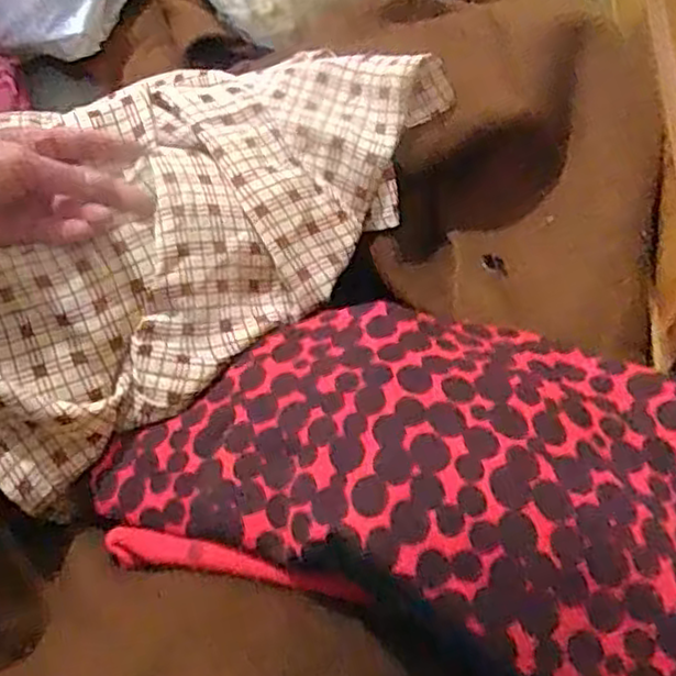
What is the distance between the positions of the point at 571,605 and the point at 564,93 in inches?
14.46

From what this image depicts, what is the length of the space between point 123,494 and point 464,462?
20.0cm

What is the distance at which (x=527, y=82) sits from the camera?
1.903 ft

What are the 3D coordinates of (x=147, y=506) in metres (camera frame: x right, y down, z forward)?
(-0.109, 0.093, 0.438)

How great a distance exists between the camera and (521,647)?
0.38 m

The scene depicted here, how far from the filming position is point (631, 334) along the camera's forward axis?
1.647 ft

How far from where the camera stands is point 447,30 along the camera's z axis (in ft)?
1.98

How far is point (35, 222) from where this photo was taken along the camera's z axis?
1.483ft

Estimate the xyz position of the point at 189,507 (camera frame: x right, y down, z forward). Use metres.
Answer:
(-0.083, 0.091, 0.428)

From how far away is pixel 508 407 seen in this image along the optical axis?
41.9 cm

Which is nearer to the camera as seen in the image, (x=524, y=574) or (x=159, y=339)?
(x=524, y=574)

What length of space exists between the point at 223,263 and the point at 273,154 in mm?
96

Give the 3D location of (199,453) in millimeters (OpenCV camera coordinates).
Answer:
(-80, 64, 439)

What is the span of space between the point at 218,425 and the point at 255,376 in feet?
0.12

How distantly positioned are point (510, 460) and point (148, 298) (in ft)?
0.77

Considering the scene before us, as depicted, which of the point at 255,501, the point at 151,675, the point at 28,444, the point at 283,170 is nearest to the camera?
the point at 151,675

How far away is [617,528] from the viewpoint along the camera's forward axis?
39.2 cm

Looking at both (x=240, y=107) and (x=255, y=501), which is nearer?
(x=255, y=501)

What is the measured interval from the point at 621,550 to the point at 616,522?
0.042ft

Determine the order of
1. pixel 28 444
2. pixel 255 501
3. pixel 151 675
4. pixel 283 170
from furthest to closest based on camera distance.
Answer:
pixel 283 170
pixel 28 444
pixel 255 501
pixel 151 675

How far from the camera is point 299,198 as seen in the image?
517 mm

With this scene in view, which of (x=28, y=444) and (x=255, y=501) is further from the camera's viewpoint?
(x=28, y=444)

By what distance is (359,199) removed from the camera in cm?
54.8
